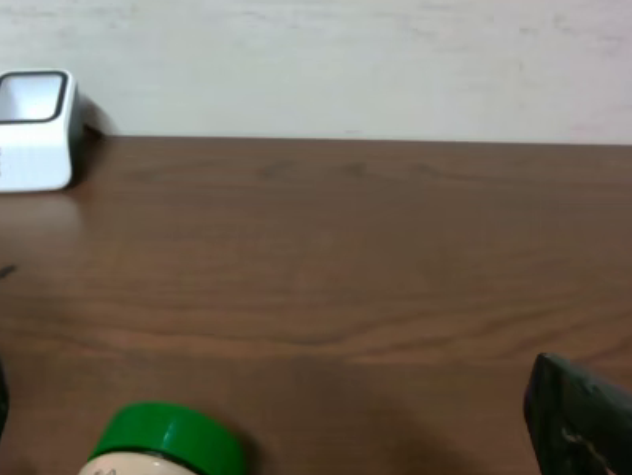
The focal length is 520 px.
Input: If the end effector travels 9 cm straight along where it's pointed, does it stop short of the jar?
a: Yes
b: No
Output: b: No
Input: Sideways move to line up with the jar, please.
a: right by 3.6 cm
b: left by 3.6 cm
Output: b: left by 3.6 cm
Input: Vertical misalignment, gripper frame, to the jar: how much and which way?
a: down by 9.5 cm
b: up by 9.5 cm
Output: a: down by 9.5 cm
